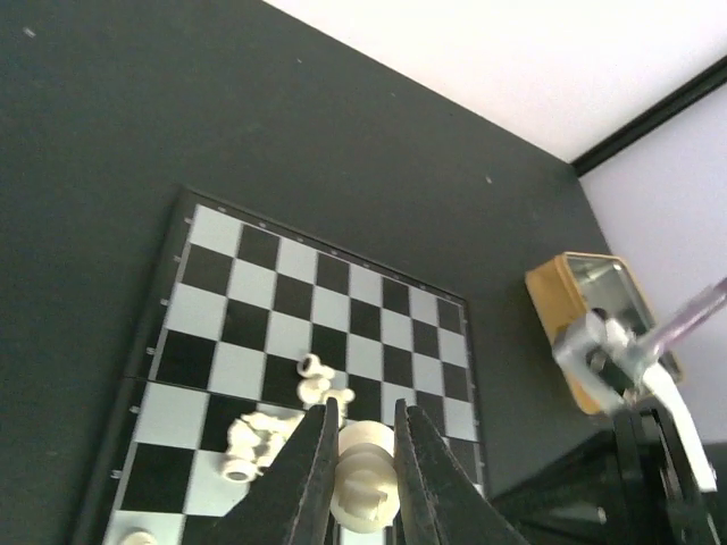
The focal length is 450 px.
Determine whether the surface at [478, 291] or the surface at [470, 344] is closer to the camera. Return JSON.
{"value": "surface at [470, 344]"}

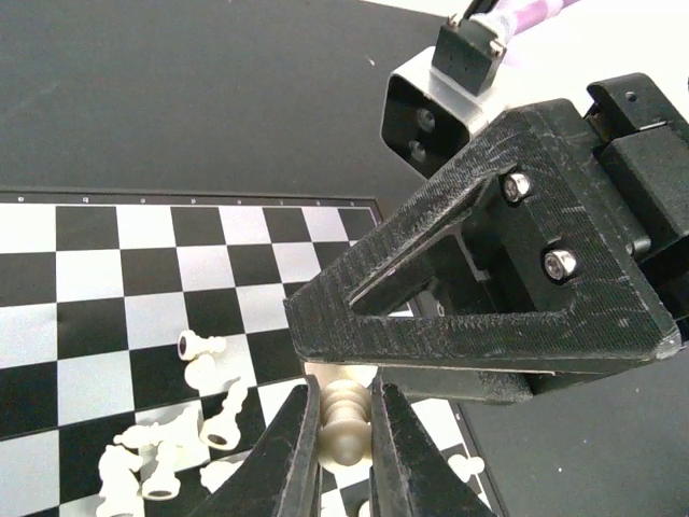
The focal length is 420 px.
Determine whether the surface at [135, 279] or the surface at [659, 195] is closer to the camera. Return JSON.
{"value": "surface at [659, 195]"}

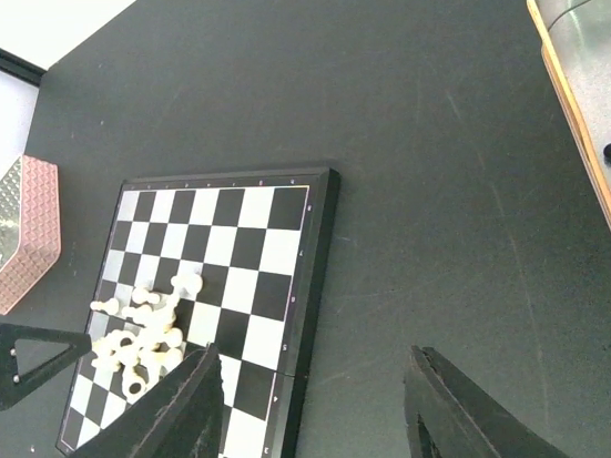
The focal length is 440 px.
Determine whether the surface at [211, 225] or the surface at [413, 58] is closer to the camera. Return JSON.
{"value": "surface at [413, 58]"}

